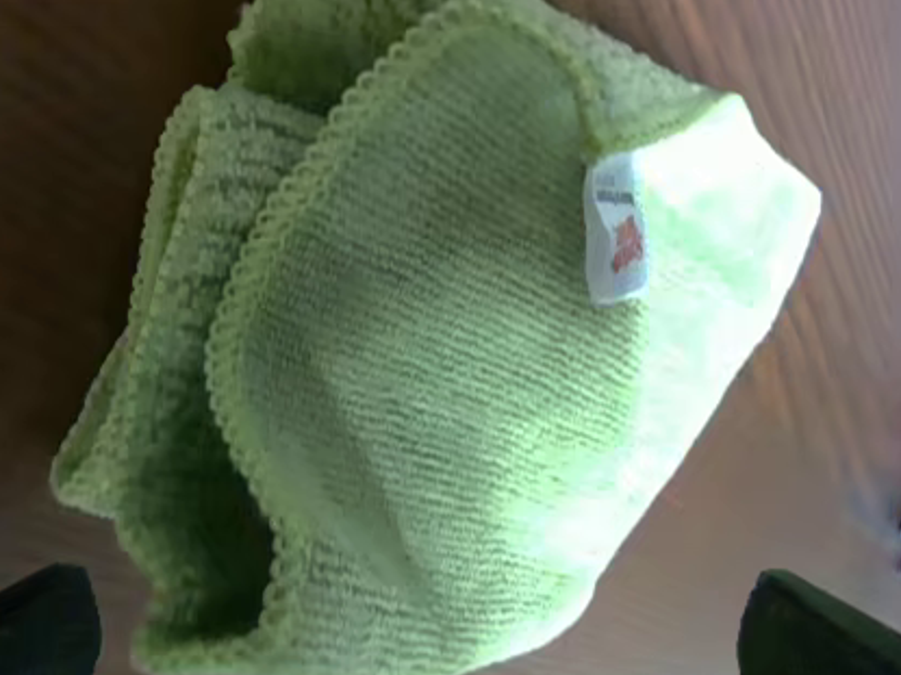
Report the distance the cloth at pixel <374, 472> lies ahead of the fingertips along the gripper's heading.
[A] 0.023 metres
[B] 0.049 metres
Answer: A
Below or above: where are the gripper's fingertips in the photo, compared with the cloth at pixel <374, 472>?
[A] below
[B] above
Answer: A
